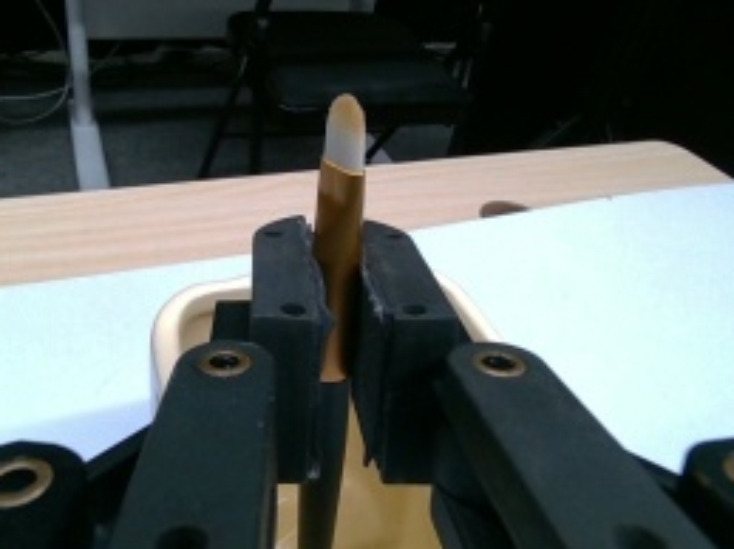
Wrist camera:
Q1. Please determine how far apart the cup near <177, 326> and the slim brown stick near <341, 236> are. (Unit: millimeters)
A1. 55 millimeters

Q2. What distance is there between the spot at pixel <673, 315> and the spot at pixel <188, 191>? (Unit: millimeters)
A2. 297 millimeters

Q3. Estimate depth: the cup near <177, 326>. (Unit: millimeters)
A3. 134 millimeters

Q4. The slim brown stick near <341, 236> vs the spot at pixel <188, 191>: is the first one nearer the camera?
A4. yes

